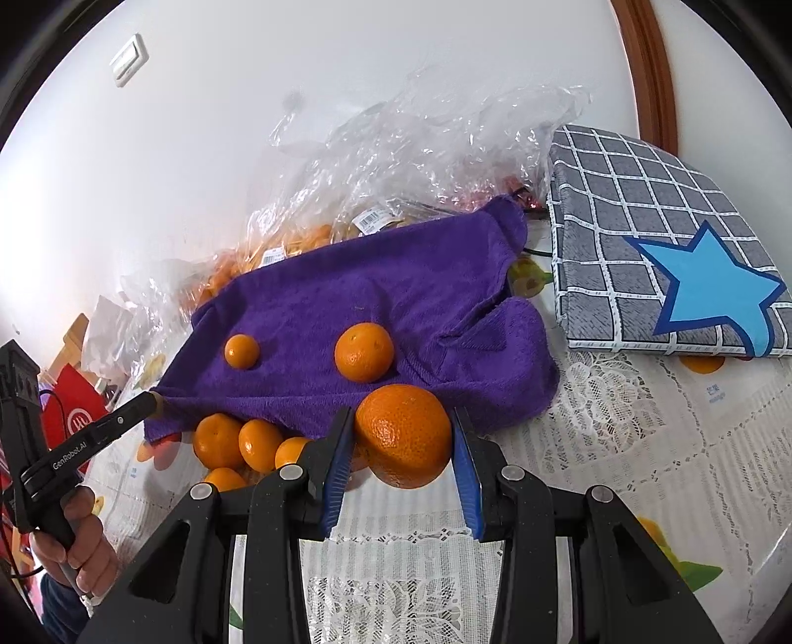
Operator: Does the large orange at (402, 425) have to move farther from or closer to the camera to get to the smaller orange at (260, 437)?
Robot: farther
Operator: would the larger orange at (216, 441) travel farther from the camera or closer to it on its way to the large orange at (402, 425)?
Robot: closer
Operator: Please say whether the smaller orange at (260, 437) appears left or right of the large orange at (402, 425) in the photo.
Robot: left
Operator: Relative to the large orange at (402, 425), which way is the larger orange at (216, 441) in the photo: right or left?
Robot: left
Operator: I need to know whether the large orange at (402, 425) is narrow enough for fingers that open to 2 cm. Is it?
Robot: no
